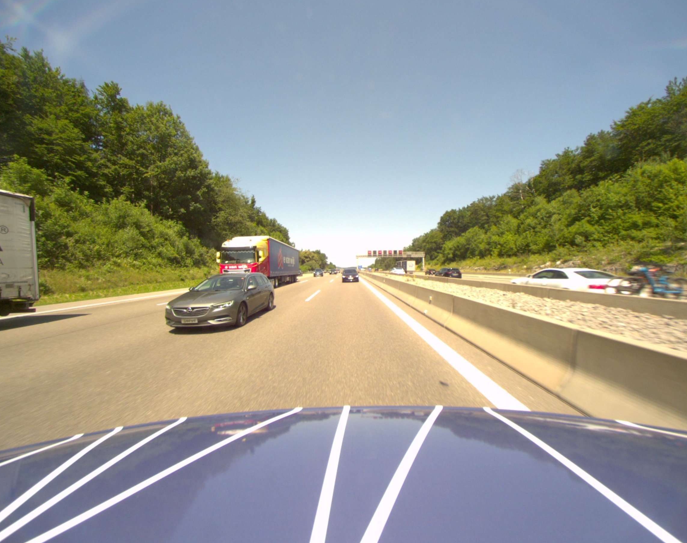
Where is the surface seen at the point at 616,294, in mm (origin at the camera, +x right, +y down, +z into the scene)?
(7202, 607, 7106)

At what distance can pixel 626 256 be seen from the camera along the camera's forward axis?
1201 inches

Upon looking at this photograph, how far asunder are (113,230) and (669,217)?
199 ft

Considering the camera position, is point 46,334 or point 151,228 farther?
point 151,228

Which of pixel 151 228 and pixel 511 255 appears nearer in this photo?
pixel 151 228

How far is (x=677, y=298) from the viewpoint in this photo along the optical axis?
19.0ft

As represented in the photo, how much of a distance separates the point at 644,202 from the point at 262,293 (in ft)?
154

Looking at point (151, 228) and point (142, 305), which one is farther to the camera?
point (151, 228)

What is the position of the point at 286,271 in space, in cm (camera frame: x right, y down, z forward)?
(-547, -1, 2627)

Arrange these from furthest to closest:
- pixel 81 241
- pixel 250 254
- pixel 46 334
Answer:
pixel 81 241, pixel 250 254, pixel 46 334

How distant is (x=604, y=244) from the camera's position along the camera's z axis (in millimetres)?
35331

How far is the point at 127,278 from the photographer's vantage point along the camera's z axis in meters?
24.7

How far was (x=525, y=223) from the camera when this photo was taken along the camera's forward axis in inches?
2152

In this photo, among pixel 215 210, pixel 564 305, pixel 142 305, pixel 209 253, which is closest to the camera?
pixel 564 305

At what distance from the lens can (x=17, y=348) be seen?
6.54m

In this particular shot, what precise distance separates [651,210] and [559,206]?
1520 centimetres

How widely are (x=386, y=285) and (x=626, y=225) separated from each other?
3652 cm

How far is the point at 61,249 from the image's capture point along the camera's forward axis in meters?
21.8

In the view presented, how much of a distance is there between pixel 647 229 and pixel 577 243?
7.09 meters

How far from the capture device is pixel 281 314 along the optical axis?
33.3 feet

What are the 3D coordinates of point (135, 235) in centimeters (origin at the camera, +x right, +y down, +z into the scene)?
(-2217, -384, 2933)

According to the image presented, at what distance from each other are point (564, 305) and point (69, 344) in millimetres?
11767

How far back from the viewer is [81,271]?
2173cm
